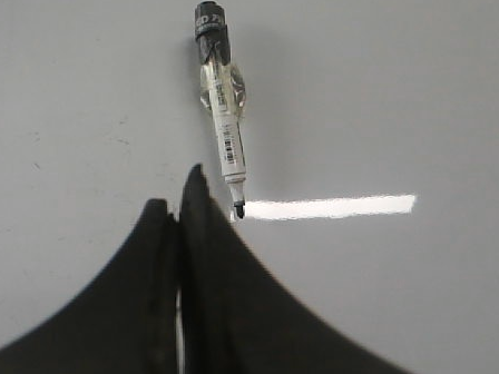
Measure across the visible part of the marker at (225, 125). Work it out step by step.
Real size ~ 13.5 cm
Endpoints: (213, 1), (235, 216)
Size in the image = sqrt((235 - 213)**2 + (216 - 1)**2) = 216 px
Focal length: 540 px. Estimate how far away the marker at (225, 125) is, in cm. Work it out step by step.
Depth = focal length * real size / size in the image = 540 * 13.5 / 216 = 33.8 cm
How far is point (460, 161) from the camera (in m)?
0.342
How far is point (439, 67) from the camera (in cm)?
35.6
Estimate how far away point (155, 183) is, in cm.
34.6
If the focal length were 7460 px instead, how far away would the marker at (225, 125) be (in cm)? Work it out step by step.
Depth = focal length * real size / size in the image = 7460 * 13.5 / 216 = 466.2 cm
